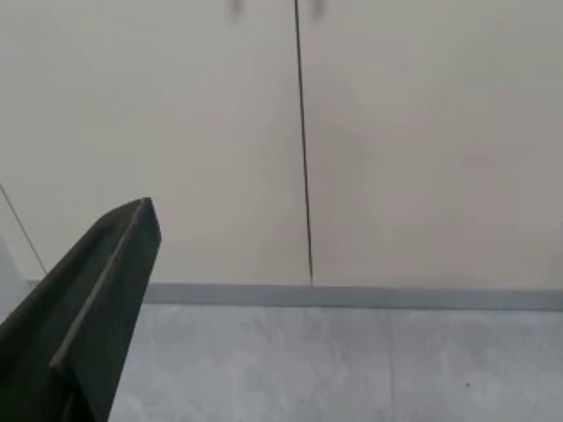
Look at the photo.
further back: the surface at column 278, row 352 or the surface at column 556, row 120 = surface at column 278, row 352
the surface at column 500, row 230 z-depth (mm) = 753
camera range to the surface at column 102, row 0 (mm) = 594
